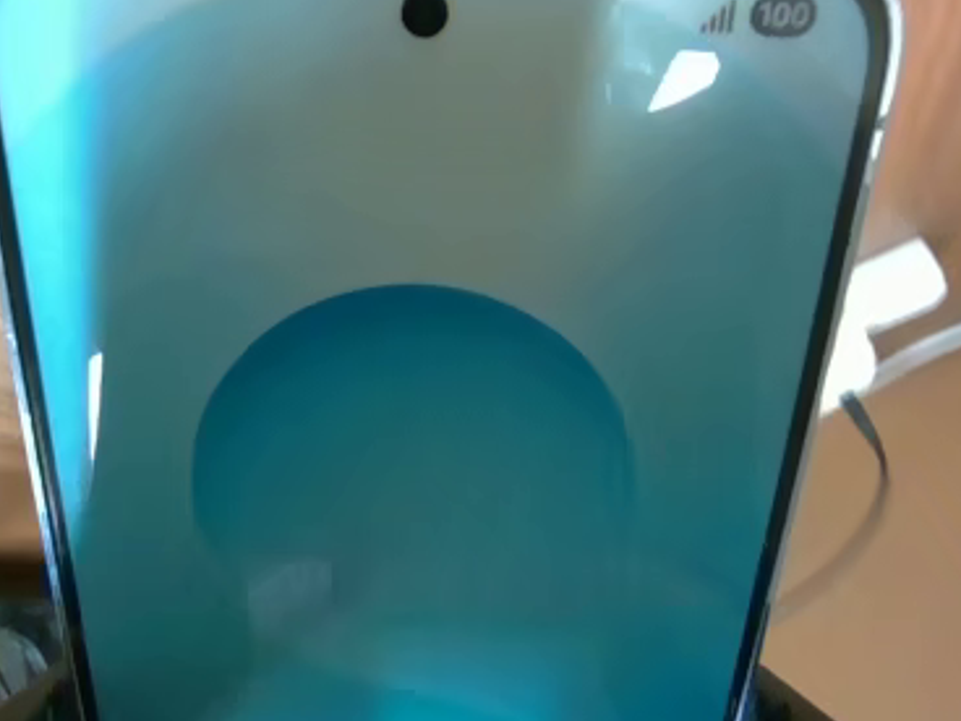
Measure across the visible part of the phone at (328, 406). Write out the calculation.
Actual size ≈ 7.0 cm
Edge pixels: (24, 405), (813, 410)
Apparent size = √((813 − 24)² + (410 − 405)²) = 789 px
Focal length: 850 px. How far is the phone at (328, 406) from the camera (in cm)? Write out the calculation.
Depth = focal length × actual size ÷ apparent size = 850 × 7.0 ÷ 789 = 7.5 cm
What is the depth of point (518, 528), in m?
0.080
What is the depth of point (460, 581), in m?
0.082
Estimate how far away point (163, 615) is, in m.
0.083
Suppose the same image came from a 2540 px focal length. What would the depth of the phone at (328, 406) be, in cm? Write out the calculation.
Depth = focal length × actual size ÷ apparent size = 2540 × 7.0 ÷ 789 = 22.5 cm
